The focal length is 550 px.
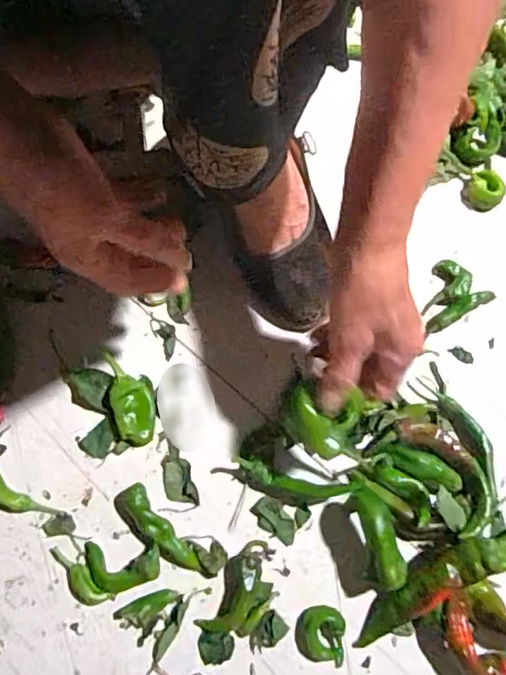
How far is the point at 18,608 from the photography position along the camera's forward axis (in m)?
0.438

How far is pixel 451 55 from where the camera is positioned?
30.5cm

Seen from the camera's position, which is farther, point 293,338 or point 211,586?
point 293,338

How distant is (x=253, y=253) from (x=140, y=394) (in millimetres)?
160

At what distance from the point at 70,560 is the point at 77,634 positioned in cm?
5.7

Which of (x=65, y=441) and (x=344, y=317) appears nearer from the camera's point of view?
(x=344, y=317)

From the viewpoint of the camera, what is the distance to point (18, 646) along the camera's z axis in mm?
430

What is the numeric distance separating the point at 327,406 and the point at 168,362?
0.161m

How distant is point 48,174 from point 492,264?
1.366 ft

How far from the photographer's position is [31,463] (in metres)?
0.467

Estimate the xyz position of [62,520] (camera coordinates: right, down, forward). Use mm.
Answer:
(-160, 153, 455)

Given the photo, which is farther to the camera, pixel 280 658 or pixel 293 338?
pixel 293 338

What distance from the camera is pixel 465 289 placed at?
20.23 inches

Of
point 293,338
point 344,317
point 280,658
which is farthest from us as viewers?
point 293,338

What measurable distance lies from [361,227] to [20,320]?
326 millimetres

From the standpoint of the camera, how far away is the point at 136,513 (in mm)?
447

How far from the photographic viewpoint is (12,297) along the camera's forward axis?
50.6cm

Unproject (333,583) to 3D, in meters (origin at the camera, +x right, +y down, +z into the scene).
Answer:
(0.065, 0.200, 0.447)

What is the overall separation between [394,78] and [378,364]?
18.3 cm

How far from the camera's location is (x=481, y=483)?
45.2 cm

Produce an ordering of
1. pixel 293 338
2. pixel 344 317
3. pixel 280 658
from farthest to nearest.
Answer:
pixel 293 338 > pixel 280 658 > pixel 344 317

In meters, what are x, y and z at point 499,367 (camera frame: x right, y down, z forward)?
(0.224, 0.028, 0.505)

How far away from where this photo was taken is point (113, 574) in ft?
1.433
